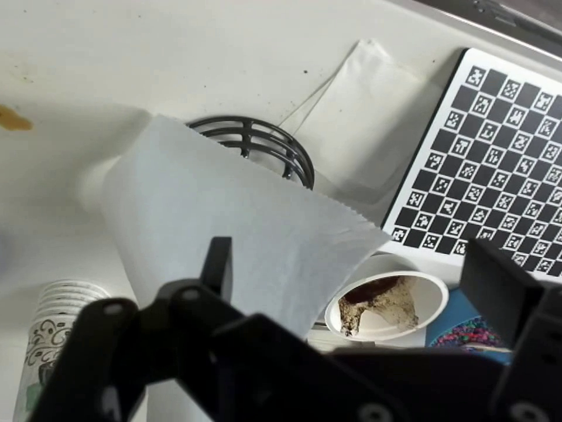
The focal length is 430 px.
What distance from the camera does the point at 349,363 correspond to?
0.09m

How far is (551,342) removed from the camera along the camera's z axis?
9.1cm

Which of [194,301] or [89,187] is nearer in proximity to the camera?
[194,301]

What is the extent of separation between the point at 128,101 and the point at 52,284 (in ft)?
0.92

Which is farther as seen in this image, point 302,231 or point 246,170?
point 246,170

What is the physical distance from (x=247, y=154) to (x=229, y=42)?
3.60 inches

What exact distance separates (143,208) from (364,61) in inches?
8.60

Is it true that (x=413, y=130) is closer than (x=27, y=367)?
Yes

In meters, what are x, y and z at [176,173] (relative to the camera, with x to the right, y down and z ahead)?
(-0.075, -0.027, 0.304)

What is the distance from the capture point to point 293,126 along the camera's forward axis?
40.1cm

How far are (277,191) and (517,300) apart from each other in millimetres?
152

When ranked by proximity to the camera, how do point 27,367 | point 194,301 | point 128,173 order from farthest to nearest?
point 27,367, point 128,173, point 194,301

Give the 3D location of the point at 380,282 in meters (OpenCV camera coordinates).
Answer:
(0.135, 0.097, 0.587)

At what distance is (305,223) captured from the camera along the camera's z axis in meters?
0.24

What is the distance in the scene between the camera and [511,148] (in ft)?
1.37

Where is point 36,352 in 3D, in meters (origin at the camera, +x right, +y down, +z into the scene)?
(-0.269, 0.155, 0.462)

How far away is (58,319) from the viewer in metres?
0.48

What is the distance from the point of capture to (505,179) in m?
0.43

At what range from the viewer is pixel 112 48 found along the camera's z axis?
0.33 metres

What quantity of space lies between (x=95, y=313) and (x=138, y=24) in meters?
0.28

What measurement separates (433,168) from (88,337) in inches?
14.64

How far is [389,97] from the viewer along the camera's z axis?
0.39m

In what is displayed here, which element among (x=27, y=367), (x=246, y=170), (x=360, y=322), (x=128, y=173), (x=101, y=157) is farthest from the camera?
(x=360, y=322)
